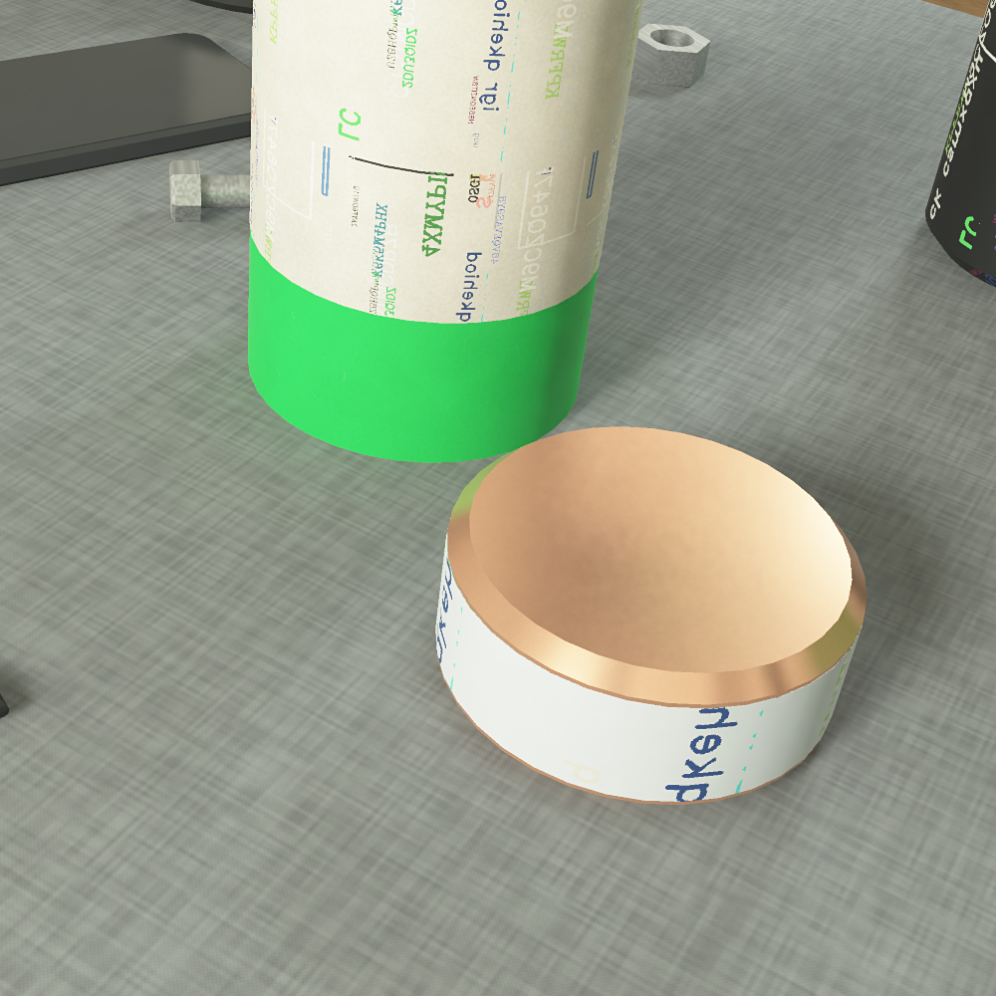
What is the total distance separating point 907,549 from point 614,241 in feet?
0.508

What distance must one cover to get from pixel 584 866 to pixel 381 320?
0.447ft

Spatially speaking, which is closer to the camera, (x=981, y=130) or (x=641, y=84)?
(x=981, y=130)

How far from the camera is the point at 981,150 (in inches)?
18.65

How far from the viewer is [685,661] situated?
0.287m

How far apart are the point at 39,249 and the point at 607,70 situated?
0.610 ft

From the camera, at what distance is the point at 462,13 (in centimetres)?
31.7

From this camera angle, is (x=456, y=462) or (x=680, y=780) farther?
(x=456, y=462)

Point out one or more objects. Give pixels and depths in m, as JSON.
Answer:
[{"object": "can", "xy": [646, 614], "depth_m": 0.297}]

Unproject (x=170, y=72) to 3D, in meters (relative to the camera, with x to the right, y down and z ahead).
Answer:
(-0.110, -0.143, 0.531)

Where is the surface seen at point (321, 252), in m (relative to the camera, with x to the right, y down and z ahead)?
(-0.040, -0.056, 0.358)

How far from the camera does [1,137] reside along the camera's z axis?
18.88 inches

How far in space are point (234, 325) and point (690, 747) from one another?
0.195 meters

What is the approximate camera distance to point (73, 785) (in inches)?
11.57

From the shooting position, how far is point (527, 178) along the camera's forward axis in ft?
1.132

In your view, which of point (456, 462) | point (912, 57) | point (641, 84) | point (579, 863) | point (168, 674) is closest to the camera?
point (579, 863)

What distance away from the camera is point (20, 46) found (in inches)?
21.81

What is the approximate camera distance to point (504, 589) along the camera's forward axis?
0.298m
